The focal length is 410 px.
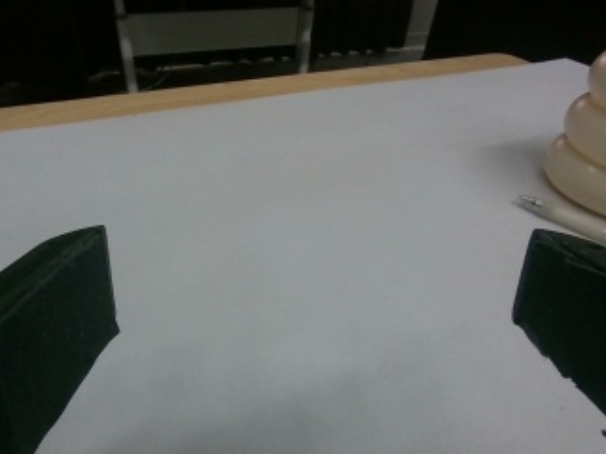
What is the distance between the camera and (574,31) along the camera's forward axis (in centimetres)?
107.7

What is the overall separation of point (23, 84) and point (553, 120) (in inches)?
69.85

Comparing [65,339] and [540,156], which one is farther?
[540,156]

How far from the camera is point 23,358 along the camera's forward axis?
60 millimetres

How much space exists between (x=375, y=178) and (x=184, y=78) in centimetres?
188.8

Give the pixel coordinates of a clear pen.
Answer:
(599, 231)

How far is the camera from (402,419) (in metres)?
0.171

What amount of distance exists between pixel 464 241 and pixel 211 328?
166 millimetres

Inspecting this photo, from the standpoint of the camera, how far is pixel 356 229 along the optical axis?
0.861 feet

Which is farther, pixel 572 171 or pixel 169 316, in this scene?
pixel 572 171

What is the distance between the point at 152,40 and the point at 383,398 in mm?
1701

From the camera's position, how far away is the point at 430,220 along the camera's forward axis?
0.279 m

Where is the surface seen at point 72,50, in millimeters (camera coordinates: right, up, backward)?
(-822, 633, -1409)

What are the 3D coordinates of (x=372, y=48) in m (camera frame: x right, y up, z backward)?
(0.416, 1.087, -2.529)

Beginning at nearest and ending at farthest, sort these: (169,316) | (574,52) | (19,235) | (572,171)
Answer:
(169,316), (19,235), (572,171), (574,52)

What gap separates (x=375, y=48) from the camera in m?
2.544

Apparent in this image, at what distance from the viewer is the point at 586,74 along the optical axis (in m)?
0.561

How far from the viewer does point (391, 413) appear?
0.564ft
